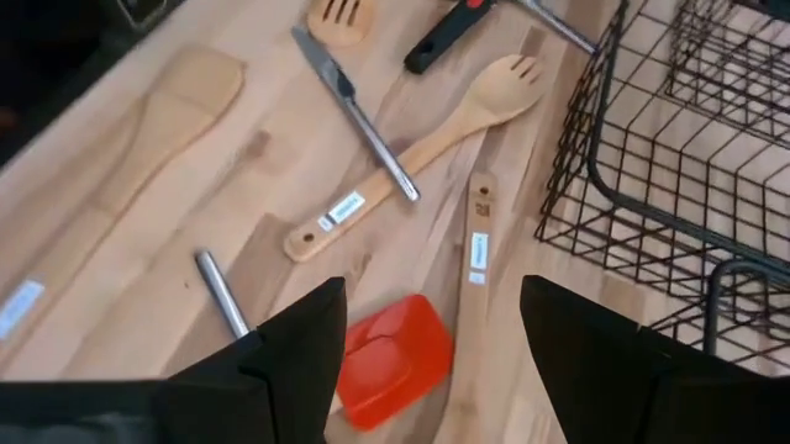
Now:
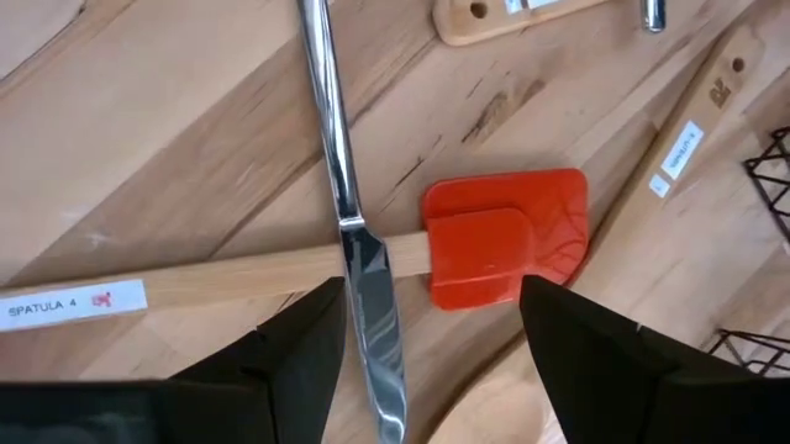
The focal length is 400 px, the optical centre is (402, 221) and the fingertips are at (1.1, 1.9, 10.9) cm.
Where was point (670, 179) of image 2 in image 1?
[482, 270]
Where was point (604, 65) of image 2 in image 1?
[405, 228]
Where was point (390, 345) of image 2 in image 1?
out of view
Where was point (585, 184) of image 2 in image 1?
[427, 301]
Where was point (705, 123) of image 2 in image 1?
[484, 229]
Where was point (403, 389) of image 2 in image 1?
out of view
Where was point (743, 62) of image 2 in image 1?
[486, 187]
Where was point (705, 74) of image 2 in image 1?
[468, 204]
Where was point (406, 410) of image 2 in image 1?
out of view
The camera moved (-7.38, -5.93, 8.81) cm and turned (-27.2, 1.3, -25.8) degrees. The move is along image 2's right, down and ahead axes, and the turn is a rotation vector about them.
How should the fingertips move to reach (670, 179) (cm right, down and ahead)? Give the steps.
Match in image 1: (482, 270)
Lens distortion: small
Corrected for the turn = (482, 270) rotated by (27.2, -1.3, 25.8) degrees = (489, 111)
Parallax in x = 489 - 670 = -181 px
Pixels from centre = 489 - 402 = 87 px
Depth = (focal length * move right - pixels from centre * move ahead) / parallax = (400 * (-7.38) - 87 * 8.81) / (-181) = (-2952 - 766.47) / (-181) = -3718.47 / (-181) = 20.5 cm
Right of the camera ≈ 13.9 cm
Down from the camera ≈ -2.2 cm
From the fingertips = (right, down, depth) - fingertips = (13.9, -2.2, 20.5) - (1.1, 1.9, 10.9) = (12.8, -4.1, 9.6) cm
Between the fingers? no
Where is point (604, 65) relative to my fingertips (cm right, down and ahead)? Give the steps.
Match in image 1: (405, 228)
Lens distortion: small
Corrected for the turn = (405, 228) rotated by (27.2, -1.3, 25.8) degrees = (438, 30)
Parallax in x = 438 - 604 = -166 px
Pixels from centre = 438 - 402 = 36 px
Depth = (focal length * move right - pixels from centre * move ahead) / parallax = (400 * (-7.38) - 36 * 8.81) / (-166) = (-2952 - 317.16) / (-166) = -3269.16 / (-166) = 19.7 cm
Right of the camera = (x - centre x) * depth / focal length = (604 - 402) * 19.7 / 400 = 9.9 cm
Down from the camera = (y - centre y) * depth / focal length = (65 - 221) * 19.7 / 400 = -7.7 cm
From the fingertips = (right, down, depth) - fingertips = (9.9, -7.7, 19.7) - (1.1, 1.9, 10.9) = (8.8, -9.6, 8.8) cm
Between the fingers? no
